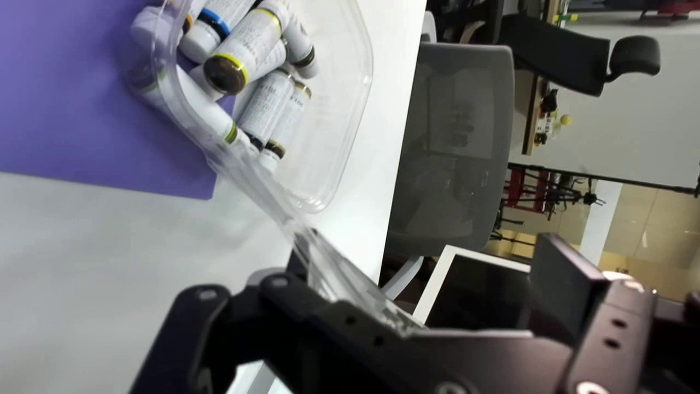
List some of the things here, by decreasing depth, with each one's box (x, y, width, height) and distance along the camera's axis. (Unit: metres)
black office chair: [498, 14, 163, 82]; 1.504 m
gray mesh chair: [383, 43, 131, 255]; 0.860 m
black screen monitor: [425, 252, 148, 91]; 0.457 m
white bottle: [259, 81, 52, 92]; 0.309 m
white bottle: [283, 15, 36, 64]; 0.307 m
white bottle: [238, 69, 56, 86]; 0.279 m
white bottle: [179, 0, 75, 64]; 0.228 m
white bottle: [204, 0, 86, 95]; 0.221 m
white bottle: [129, 62, 120, 84]; 0.211 m
purple mat: [0, 0, 215, 199]; 0.195 m

